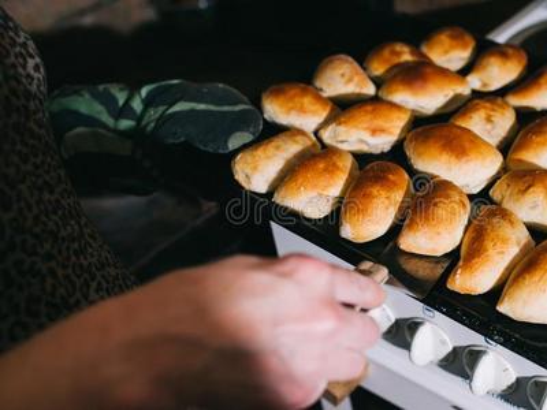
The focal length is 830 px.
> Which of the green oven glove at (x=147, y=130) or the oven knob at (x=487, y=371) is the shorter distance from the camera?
The oven knob
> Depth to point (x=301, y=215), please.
0.772 metres
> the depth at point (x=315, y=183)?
0.769 metres
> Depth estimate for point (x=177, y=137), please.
0.839 metres
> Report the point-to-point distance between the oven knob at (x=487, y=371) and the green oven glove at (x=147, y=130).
0.434 metres
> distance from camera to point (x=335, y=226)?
0.764 metres
